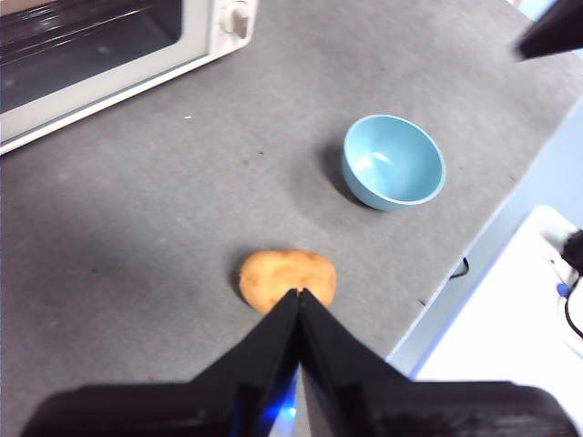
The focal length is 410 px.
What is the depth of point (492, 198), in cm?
54.6
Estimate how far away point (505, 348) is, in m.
0.451
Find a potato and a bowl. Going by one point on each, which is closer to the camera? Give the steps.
Potato: pixel (287, 278), depth: about 37.4 cm
Bowl: pixel (393, 162), depth: about 52.0 cm
Depths: 37.4 < 52.0
Answer: potato
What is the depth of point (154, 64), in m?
0.450
